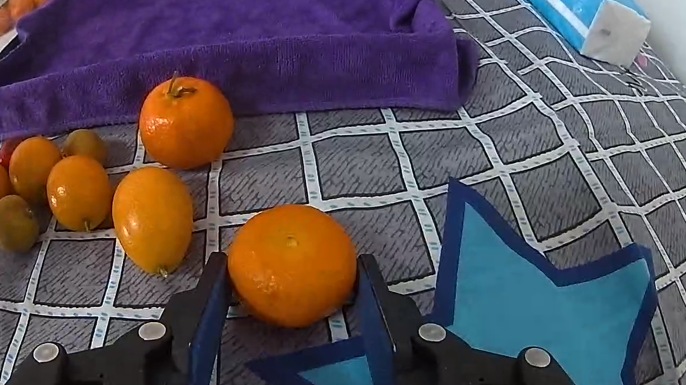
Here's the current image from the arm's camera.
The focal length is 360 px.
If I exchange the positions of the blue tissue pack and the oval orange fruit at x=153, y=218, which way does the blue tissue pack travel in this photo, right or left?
Left
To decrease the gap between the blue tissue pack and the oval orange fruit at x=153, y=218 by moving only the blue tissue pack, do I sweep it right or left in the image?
Left
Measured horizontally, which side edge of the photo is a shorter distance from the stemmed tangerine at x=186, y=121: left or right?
Left
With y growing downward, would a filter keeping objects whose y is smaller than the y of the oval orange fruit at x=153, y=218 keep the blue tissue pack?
Yes
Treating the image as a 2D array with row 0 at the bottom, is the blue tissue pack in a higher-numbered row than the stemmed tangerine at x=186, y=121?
Yes
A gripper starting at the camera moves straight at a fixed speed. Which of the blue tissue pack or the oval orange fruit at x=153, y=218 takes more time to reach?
The blue tissue pack
